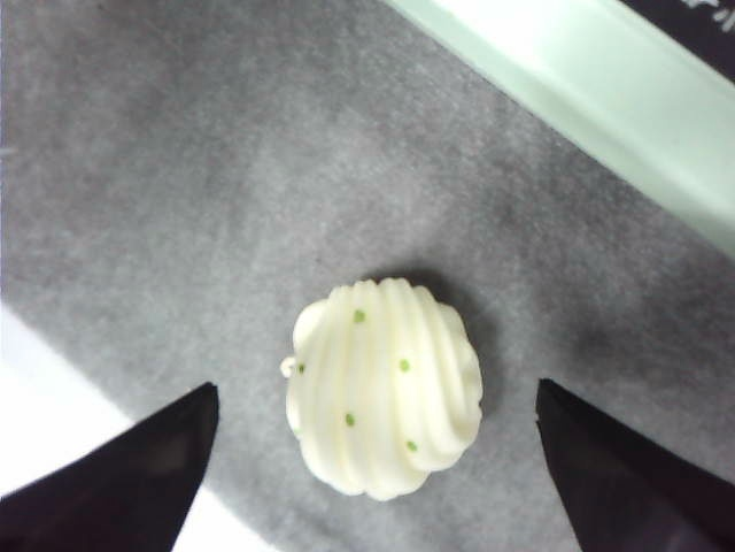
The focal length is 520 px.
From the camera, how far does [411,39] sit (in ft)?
0.478

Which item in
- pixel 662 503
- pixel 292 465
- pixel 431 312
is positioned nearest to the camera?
pixel 662 503

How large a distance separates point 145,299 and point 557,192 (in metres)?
0.131

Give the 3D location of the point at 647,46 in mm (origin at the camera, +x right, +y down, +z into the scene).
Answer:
(44, -37, 84)

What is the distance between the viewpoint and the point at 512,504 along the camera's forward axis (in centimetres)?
14.9

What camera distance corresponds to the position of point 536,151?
0.141 m

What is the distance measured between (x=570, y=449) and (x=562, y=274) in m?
0.053

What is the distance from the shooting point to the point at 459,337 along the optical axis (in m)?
0.133

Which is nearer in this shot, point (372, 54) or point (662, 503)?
point (662, 503)

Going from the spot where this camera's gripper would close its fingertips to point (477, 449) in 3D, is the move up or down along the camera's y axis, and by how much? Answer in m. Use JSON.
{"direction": "down", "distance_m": 0.021}

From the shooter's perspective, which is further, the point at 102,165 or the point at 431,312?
the point at 102,165

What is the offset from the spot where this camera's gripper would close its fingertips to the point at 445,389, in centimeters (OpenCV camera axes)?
(1.6, -0.2, 0.2)

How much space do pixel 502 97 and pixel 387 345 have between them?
7.4 cm

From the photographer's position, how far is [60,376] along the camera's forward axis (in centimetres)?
17.8

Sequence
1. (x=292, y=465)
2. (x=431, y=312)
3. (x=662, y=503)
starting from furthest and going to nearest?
(x=292, y=465) > (x=431, y=312) > (x=662, y=503)

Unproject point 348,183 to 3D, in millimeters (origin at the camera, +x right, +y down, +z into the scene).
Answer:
(-8, -27, 152)

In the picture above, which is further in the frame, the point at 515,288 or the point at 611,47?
the point at 515,288

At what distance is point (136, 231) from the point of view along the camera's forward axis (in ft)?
0.551

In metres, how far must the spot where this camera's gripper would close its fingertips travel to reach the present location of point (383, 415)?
0.004

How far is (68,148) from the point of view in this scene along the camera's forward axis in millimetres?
171

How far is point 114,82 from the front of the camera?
16.6cm

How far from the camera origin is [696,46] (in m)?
0.083

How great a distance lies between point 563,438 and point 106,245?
0.487 ft

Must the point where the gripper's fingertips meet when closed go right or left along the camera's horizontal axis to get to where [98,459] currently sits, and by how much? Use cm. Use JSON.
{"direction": "left", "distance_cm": 4.7}

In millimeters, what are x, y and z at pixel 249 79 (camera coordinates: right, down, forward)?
(-38, -59, 156)

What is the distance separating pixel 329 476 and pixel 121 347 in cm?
8.7
